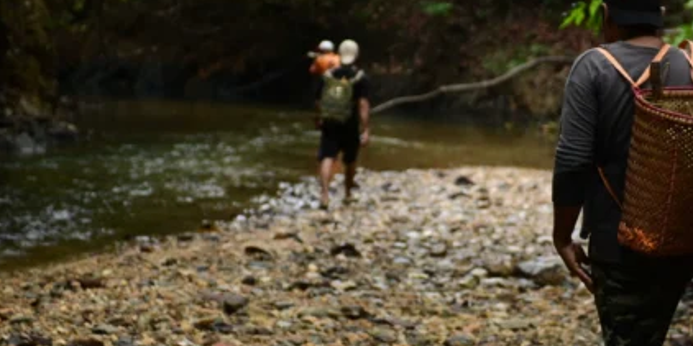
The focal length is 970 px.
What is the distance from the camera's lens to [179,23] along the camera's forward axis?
35.2 metres

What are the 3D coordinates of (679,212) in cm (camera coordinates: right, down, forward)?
(102, 12, 292)

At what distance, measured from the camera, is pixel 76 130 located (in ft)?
63.3

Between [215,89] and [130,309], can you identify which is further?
[215,89]

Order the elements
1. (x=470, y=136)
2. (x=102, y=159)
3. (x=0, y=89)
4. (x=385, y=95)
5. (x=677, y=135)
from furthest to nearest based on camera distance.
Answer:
(x=385, y=95), (x=470, y=136), (x=0, y=89), (x=102, y=159), (x=677, y=135)

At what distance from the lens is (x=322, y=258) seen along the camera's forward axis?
8.01 meters

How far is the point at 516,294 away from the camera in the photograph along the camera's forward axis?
6.84 m

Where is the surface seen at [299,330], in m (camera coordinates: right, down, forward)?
(-0.27, 0.90, 5.65)

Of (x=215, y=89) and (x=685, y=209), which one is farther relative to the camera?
(x=215, y=89)

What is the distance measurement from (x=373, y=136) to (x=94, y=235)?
1167cm

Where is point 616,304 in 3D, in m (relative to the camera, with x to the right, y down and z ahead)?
(0.90, 0.44, 3.18)

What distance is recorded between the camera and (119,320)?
18.9 feet

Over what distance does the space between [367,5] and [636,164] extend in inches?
1151

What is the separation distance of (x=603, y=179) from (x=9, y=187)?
36.0 feet

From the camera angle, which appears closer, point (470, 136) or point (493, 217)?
point (493, 217)

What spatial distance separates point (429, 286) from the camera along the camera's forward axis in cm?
710

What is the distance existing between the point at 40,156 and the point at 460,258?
9956 millimetres

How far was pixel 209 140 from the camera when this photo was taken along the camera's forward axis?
19.4 meters

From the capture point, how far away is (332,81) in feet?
34.9

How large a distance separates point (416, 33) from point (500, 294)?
2484 cm

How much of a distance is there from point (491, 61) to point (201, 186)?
1708 centimetres

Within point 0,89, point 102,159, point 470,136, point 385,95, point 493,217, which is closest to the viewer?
point 493,217

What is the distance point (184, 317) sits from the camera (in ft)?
19.3
